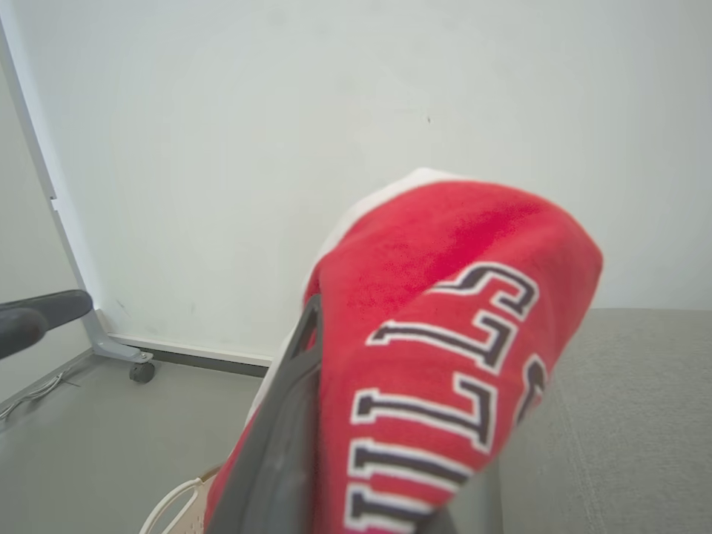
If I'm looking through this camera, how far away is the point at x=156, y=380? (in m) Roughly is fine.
0.96 m
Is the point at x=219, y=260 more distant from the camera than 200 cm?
no
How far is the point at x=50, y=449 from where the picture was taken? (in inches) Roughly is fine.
29 in
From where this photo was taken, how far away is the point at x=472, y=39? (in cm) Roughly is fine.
56 cm
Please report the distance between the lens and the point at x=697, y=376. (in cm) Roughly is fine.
33 cm
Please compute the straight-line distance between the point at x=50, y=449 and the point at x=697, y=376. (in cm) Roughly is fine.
114 cm
